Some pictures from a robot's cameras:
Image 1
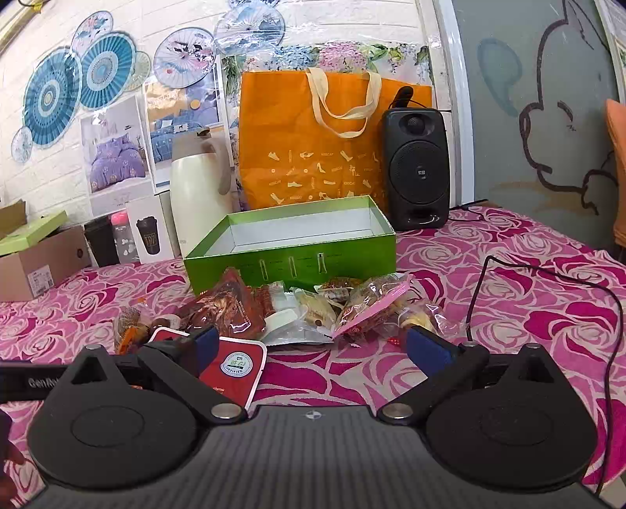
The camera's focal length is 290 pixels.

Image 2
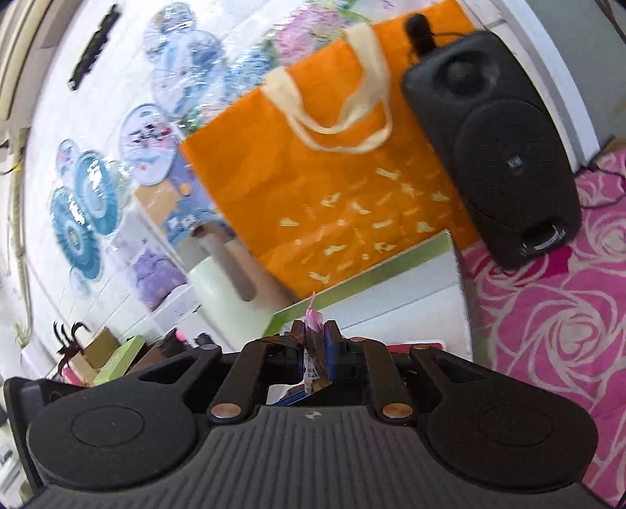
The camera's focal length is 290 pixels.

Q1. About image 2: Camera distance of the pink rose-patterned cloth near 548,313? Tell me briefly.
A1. Somewhere near 19.2 centimetres.

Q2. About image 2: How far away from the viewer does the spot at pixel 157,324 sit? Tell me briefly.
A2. 67.7 centimetres.

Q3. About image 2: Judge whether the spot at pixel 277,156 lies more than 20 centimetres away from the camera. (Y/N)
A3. Y.

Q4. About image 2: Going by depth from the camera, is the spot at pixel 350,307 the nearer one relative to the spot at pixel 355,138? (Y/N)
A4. N.

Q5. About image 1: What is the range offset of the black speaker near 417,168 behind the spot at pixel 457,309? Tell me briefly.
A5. Close to 19.6 centimetres.

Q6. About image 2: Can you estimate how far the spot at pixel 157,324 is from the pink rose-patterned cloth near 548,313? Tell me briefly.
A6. 79.8 centimetres or so.

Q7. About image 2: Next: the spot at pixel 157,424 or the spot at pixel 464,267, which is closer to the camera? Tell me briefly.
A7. Should be the spot at pixel 157,424.

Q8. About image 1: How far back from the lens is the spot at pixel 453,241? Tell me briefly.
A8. Its depth is about 46.8 centimetres.

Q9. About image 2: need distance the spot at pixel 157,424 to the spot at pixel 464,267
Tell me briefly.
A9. It's about 30.2 centimetres.

